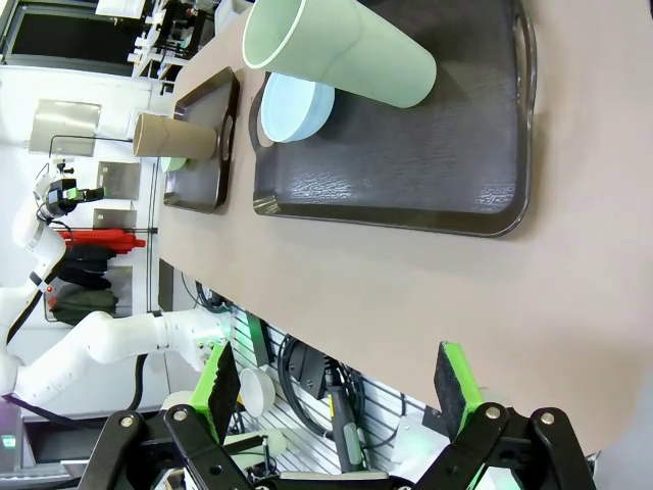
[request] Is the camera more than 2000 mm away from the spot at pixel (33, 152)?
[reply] yep
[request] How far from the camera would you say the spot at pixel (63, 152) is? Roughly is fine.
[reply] roughly 3012 mm
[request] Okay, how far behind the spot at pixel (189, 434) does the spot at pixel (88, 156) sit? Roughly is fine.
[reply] roughly 3111 mm
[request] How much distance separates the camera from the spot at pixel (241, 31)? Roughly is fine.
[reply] roughly 632 mm
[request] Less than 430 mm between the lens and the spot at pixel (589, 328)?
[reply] yep
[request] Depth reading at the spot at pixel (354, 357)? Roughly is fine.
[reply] roughly 399 mm
